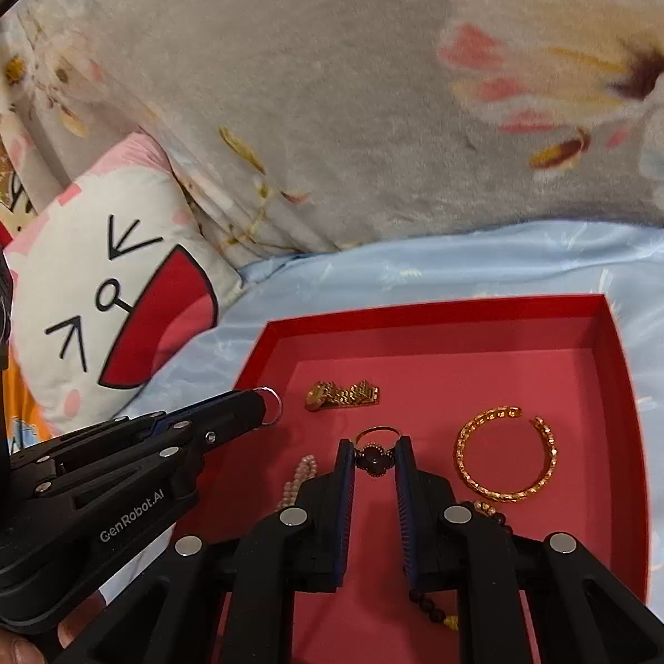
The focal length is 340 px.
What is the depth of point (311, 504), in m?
0.083
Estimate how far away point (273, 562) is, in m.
0.060
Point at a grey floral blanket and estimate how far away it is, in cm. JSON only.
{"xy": [373, 132], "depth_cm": 23.6}
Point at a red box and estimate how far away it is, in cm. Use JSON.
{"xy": [429, 313], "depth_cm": 21.7}
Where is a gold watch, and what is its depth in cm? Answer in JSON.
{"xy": [343, 394], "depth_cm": 24.4}
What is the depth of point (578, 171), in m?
0.201
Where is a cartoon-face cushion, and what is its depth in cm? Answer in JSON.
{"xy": [113, 303], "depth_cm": 30.3}
